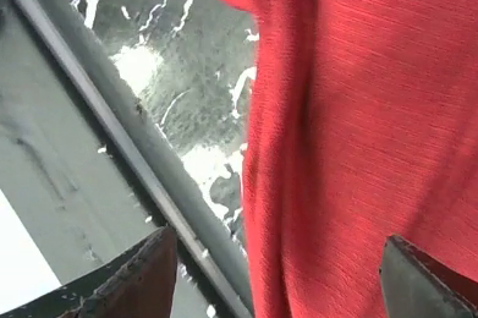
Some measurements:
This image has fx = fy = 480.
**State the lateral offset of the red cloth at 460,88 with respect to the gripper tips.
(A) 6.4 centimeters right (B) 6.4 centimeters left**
A

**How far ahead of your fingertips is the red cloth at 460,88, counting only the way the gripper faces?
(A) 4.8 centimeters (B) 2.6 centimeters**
A

